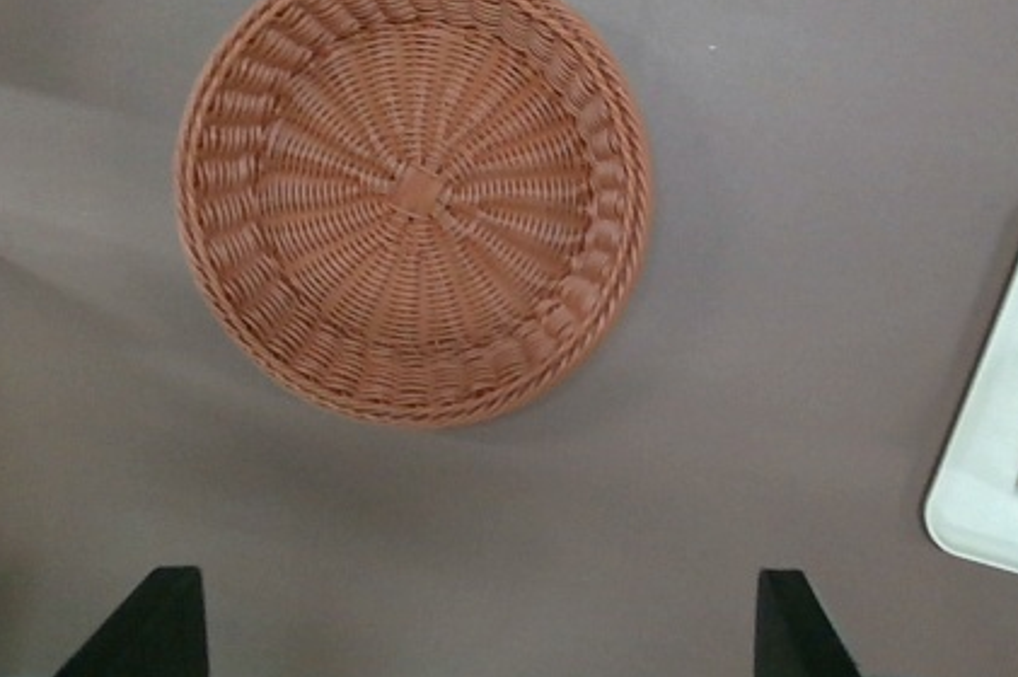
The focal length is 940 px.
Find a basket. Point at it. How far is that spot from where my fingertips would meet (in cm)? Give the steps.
Where the fingertips would meet: at (488, 583), depth: about 16.3 cm
Basket: at (414, 199), depth: about 61.6 cm
Ahead = object depth - fingertip depth = 61.6 - 16.3 = 45.3 cm
Right of the fingertips: about -8.2 cm
Down from the fingertips: about -10.7 cm
Distance = sqrt(ahead^2 + right^2 + down^2) = sqrt(45.3^2 + (-8.2)^2 + (-10.7)^2) = 47.3 cm
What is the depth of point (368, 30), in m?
0.597
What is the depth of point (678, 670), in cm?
68.0
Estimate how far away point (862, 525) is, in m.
0.663
